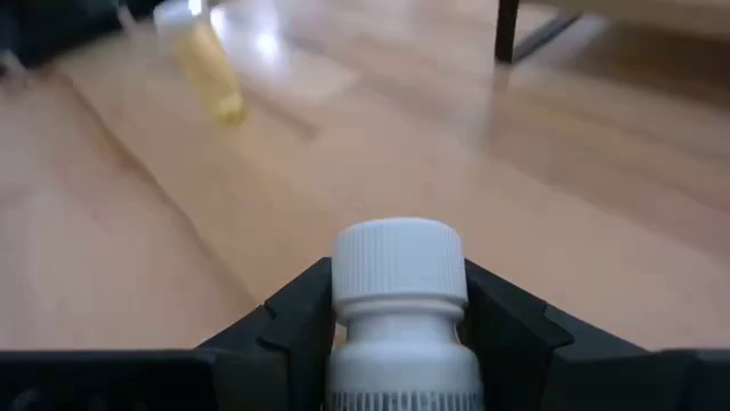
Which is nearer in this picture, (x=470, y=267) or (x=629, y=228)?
(x=470, y=267)

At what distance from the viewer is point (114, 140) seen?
0.776 ft

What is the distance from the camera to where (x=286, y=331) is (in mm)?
63

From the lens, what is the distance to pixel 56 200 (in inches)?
7.94

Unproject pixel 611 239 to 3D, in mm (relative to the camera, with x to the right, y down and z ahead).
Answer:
(90, 11, 131)

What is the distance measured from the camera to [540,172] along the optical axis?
6.23 inches

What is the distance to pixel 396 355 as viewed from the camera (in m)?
0.075

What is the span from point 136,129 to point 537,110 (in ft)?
0.805

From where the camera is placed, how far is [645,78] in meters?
0.192

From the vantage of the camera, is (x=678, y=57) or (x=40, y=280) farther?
(x=678, y=57)

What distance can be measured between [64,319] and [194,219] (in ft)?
0.204

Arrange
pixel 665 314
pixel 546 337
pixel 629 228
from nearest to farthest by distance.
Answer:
pixel 546 337
pixel 665 314
pixel 629 228

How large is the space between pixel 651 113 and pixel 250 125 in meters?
0.211

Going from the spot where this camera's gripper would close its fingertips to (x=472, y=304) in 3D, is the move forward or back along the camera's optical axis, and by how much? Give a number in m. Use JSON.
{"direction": "back", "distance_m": 0.022}

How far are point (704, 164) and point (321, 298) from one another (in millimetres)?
166

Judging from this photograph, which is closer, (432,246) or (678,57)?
(432,246)

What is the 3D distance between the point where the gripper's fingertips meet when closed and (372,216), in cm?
5.0

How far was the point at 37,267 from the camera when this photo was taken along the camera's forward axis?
168mm

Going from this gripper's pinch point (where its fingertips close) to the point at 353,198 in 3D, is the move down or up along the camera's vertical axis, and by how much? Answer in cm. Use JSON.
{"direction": "up", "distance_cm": 2.3}

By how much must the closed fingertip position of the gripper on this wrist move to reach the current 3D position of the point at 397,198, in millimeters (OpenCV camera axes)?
(5, -23, 53)

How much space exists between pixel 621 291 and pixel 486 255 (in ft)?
0.140

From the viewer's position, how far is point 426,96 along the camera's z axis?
0.699 ft

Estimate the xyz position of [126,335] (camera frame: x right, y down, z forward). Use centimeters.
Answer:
(-8.7, 4.7, 13.6)

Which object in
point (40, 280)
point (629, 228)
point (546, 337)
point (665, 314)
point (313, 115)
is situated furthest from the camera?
point (313, 115)

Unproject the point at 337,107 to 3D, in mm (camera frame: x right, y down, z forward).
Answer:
(-14, -60, 220)

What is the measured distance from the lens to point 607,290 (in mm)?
119

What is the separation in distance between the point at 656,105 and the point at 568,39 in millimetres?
82
